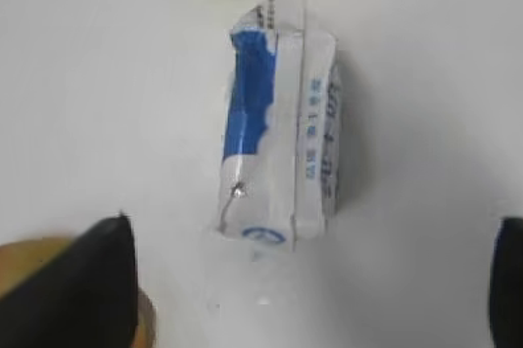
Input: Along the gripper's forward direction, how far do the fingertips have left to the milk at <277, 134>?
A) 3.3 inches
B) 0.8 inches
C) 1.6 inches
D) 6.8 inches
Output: A)
